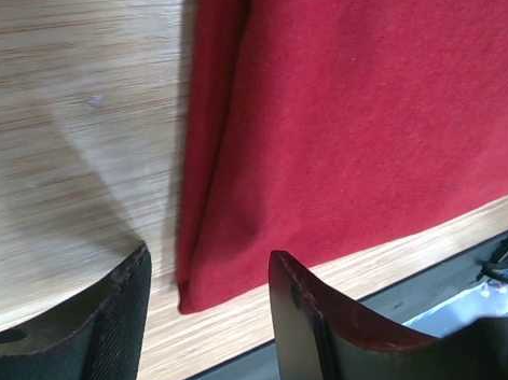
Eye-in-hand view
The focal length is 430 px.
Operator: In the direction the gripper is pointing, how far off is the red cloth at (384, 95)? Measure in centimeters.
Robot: Around 2.5 cm
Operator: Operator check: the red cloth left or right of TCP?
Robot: Right
